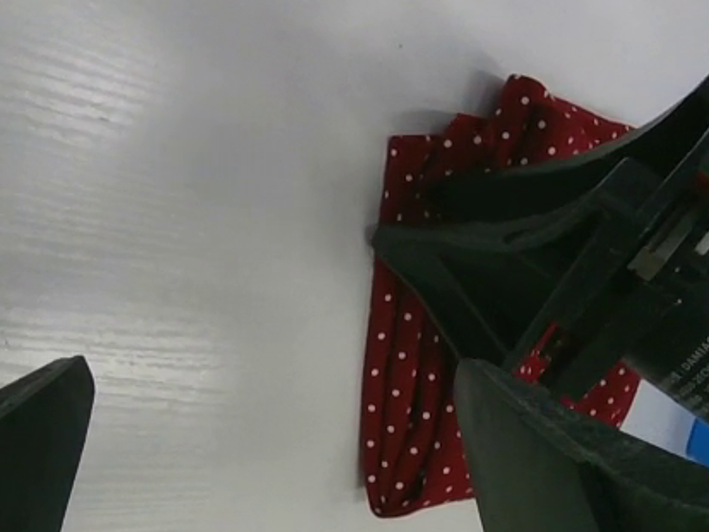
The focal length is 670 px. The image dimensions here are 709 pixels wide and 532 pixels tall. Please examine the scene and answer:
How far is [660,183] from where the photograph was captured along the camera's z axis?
186 mm

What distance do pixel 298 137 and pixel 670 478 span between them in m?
0.182

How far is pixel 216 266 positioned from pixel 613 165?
0.139 metres

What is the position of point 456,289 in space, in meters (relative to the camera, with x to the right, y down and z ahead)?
(0.037, 0.009, 0.255)

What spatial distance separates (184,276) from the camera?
21.9cm

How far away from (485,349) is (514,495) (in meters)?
0.139

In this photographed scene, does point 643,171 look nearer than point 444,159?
Yes

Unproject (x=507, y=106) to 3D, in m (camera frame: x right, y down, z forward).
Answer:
(0.066, -0.070, 0.305)

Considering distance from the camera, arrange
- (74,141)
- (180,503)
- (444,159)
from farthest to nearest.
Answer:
1. (444,159)
2. (180,503)
3. (74,141)

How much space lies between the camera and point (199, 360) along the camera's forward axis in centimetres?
23.0

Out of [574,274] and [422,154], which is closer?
[574,274]

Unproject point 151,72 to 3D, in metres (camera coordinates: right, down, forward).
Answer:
(-0.060, -0.057, 0.196)

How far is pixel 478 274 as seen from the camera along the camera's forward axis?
244 millimetres

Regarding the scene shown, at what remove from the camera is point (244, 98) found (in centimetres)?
22.1

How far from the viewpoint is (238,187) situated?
227mm

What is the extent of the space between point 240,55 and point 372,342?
0.130m

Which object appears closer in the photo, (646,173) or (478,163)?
(646,173)

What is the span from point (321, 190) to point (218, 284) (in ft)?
0.177

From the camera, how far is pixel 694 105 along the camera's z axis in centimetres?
21.4

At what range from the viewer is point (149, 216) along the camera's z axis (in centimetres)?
20.6

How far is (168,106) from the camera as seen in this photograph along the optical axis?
0.202m

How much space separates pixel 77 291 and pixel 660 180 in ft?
0.546

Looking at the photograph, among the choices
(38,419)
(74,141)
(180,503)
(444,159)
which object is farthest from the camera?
(444,159)
